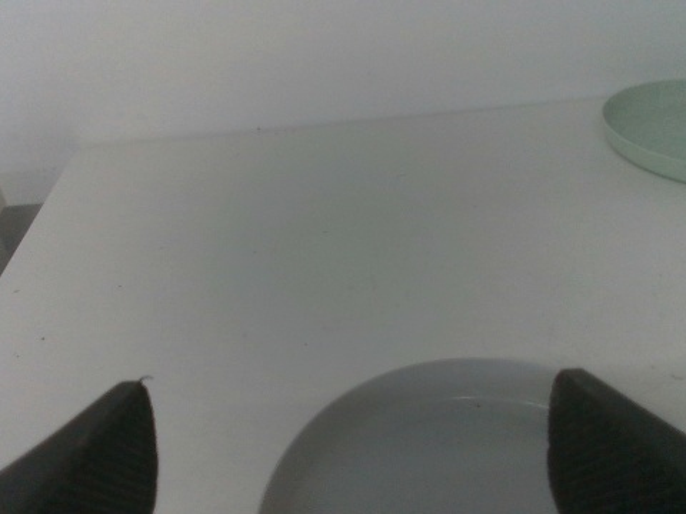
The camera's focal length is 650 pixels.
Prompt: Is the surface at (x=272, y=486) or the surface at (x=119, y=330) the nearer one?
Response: the surface at (x=272, y=486)

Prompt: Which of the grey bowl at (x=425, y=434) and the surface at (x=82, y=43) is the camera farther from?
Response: the surface at (x=82, y=43)

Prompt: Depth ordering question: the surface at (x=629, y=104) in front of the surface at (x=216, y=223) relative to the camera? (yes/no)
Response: no

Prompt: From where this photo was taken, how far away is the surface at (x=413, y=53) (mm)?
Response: 579 millimeters

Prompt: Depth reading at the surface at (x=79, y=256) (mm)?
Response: 452 millimeters

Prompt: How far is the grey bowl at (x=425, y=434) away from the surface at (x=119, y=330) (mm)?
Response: 192 millimeters

